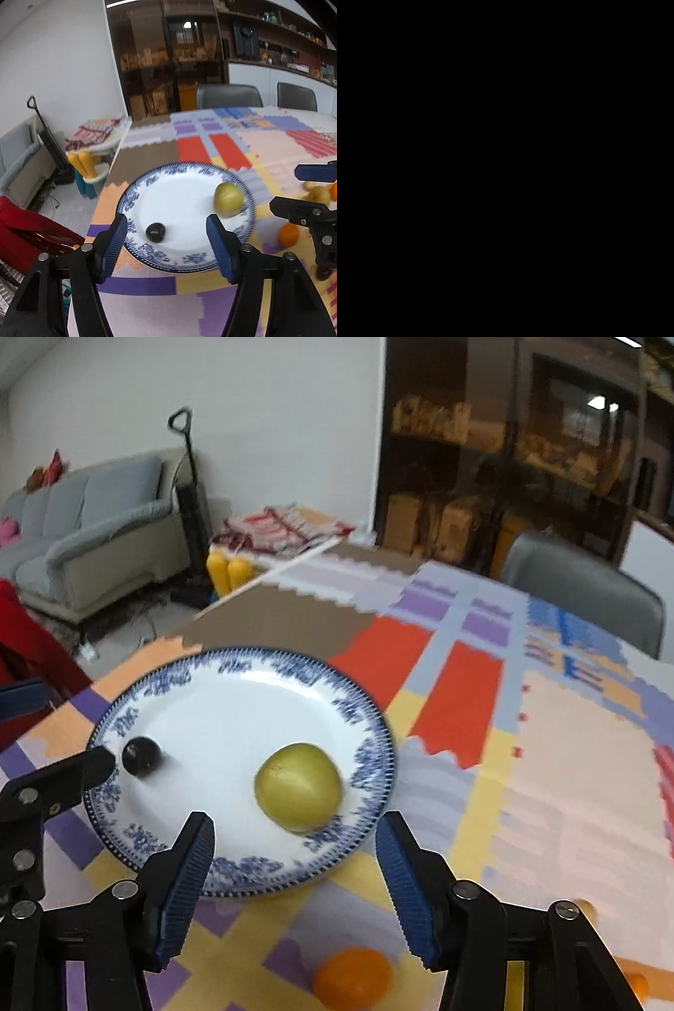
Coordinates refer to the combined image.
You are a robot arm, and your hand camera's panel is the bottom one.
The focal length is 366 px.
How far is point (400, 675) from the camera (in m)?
0.325
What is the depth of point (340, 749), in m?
0.253
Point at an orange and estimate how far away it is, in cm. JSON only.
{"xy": [352, 980], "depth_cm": 13.0}
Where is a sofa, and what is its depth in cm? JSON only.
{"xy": [94, 527], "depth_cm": 135.8}
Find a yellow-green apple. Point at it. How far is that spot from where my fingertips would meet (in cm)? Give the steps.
Where the fingertips would meet: pixel (298, 822), depth ≈ 12.9 cm
Yellow-green apple: pixel (299, 788), depth ≈ 18.3 cm
Ahead = object depth − fingertip depth = 18.3 − 12.9 = 5.4 cm
Right of the fingertips ≈ 0.1 cm
Down from the fingertips ≈ -0.3 cm
Straight-line distance = √(ahead² + right² + down²) = √(5.4² + 0.1² + (-0.3)²) = 5.4 cm
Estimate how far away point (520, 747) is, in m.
0.262
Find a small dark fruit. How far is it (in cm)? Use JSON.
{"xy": [142, 755], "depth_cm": 22.3}
